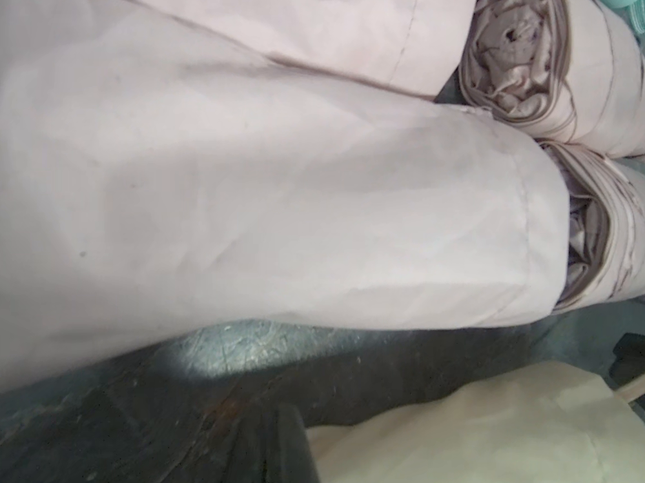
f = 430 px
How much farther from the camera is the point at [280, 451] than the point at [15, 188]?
about 2.5 cm
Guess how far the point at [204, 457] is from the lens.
about 12.3 cm
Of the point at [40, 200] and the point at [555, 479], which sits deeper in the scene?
the point at [555, 479]
